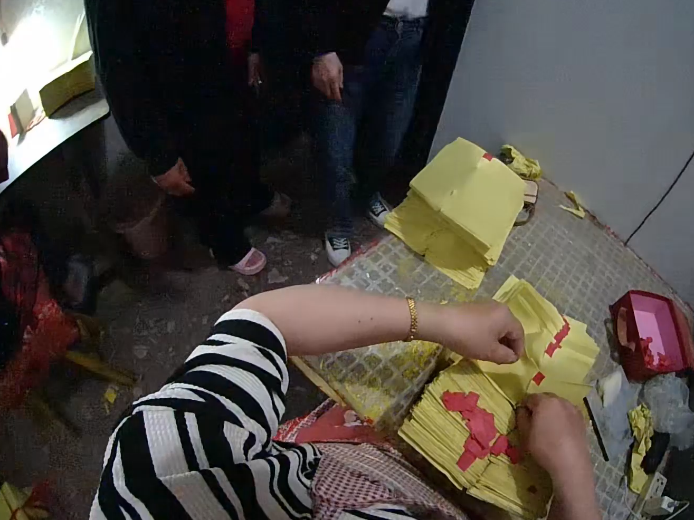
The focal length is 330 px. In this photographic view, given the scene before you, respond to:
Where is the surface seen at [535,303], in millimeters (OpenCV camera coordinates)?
(282, 70, 431)

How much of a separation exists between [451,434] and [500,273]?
0.380m

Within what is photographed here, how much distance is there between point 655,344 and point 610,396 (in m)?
0.237

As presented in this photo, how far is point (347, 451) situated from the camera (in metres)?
0.370

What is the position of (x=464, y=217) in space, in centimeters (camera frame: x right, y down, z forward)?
(19.0, -6.9, 50.4)

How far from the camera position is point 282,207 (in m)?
1.275

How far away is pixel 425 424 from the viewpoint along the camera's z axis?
316 mm

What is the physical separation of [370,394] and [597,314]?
19.72 inches

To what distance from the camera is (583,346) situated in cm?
39.1

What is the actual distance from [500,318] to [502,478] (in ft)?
0.626

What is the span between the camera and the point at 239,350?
249 mm

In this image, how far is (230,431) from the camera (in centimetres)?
18.5

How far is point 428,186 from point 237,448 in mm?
491

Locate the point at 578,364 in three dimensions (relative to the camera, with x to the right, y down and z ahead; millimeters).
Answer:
(328, 159, 367)

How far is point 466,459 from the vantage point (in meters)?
0.290

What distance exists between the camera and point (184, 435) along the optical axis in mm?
161

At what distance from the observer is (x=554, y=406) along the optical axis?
265 mm
